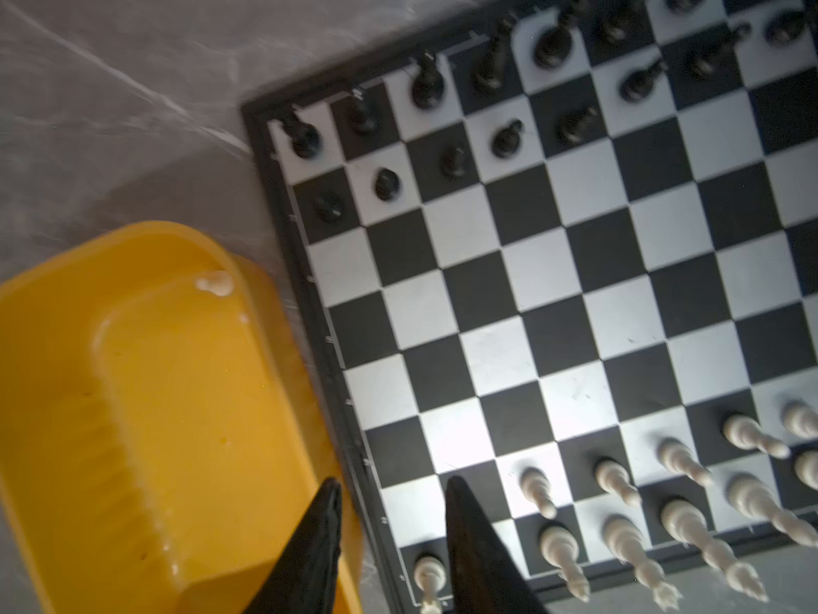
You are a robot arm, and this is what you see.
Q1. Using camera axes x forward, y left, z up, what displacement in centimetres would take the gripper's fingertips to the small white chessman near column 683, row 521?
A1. (9.0, -15.6, -5.9)

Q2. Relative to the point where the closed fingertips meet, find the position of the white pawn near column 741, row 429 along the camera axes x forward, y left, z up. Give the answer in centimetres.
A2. (8.8, -18.5, -1.3)

